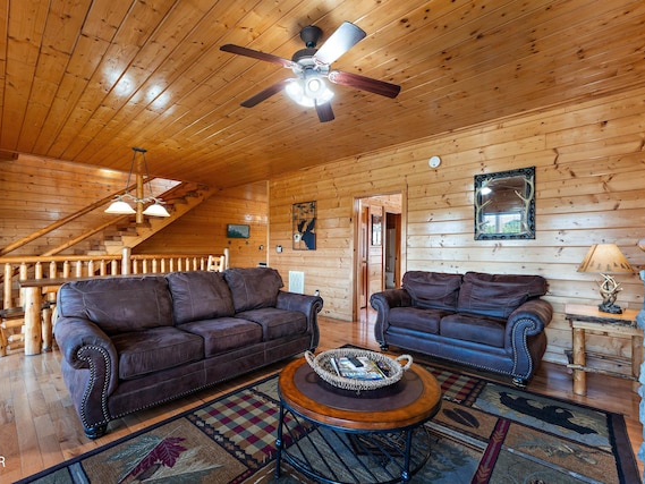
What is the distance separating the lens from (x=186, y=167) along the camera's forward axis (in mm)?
5579

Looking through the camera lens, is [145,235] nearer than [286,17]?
No

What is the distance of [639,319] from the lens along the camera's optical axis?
1774 mm

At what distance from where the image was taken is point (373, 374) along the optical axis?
172cm

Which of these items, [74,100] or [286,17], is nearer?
[286,17]

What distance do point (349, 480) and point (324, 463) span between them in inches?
6.9

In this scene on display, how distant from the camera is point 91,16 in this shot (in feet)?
6.45

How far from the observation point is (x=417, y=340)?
3.28m

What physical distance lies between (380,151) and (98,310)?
3.94 metres

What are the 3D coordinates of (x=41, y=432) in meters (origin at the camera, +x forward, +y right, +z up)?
(1.93, -1.76, -1.20)

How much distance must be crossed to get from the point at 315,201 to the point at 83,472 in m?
4.55

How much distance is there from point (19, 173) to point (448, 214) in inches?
290

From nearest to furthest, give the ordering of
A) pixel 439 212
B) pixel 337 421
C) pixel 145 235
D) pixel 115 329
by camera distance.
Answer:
pixel 337 421 → pixel 115 329 → pixel 439 212 → pixel 145 235

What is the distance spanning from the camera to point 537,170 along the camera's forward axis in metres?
3.36

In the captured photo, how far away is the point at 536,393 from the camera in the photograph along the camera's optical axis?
8.40 ft

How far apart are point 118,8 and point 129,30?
193 mm

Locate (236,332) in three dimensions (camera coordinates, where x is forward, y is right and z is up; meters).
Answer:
(2.65, -0.73, -0.77)

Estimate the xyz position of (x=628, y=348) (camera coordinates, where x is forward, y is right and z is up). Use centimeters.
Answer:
(293, 282, -98)

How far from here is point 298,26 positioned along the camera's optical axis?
204 centimetres

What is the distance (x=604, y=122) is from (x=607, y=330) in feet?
6.38

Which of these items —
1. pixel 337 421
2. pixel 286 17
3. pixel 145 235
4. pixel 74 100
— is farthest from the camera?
pixel 145 235

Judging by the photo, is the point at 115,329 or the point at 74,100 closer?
the point at 115,329

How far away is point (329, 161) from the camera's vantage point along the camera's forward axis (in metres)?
5.30
